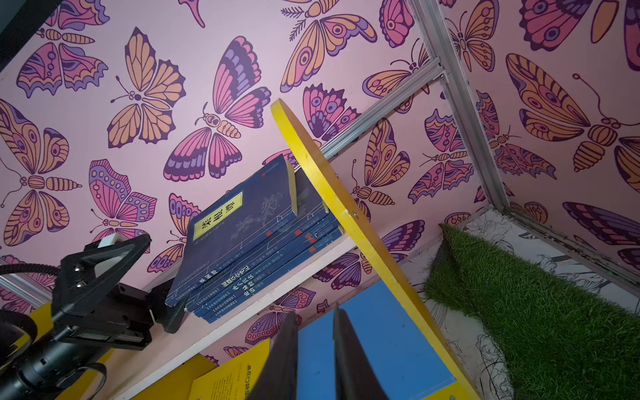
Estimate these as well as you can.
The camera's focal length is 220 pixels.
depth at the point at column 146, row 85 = 501 mm
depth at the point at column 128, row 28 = 462 mm
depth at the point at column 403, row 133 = 564 mm
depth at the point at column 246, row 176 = 588 mm
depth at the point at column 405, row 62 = 505 mm
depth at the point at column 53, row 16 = 447 mm
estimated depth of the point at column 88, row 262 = 228 mm
